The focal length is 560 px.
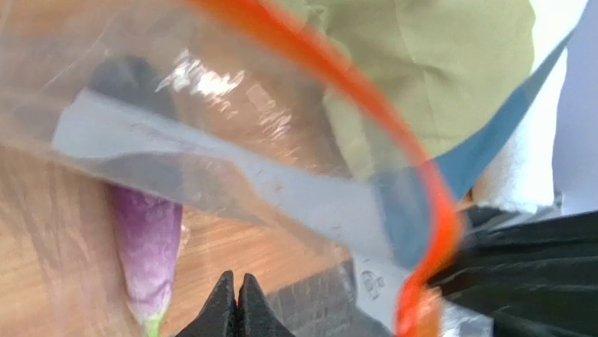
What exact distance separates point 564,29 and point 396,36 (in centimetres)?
13.8

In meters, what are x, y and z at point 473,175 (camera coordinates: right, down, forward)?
(0.134, 0.006, 0.449)

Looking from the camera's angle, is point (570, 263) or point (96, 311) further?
point (96, 311)

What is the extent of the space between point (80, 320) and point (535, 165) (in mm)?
467

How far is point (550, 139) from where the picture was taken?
601 millimetres

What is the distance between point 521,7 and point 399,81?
0.084 meters

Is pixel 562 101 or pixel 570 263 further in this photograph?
pixel 562 101

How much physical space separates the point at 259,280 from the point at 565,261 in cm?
31.9

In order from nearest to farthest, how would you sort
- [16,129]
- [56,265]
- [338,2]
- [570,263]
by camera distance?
[570,263] → [16,129] → [56,265] → [338,2]

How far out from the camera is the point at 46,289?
297mm

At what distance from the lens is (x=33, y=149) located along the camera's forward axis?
0.937 feet

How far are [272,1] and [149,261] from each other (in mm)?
171

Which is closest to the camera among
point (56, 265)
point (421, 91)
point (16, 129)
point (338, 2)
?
point (16, 129)

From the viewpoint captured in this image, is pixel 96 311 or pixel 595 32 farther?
pixel 595 32

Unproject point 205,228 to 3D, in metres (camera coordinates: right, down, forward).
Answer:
(-0.065, 0.041, 0.376)

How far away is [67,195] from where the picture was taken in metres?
0.303

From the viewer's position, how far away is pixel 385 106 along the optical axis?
1.281ft

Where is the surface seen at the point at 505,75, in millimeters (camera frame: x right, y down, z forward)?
(134, -61, 388)

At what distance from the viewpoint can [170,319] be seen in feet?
1.180

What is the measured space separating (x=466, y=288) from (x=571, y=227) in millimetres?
24

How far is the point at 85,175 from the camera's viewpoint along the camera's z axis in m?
0.310

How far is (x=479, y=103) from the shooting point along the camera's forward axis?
393 mm

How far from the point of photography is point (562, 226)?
121 millimetres
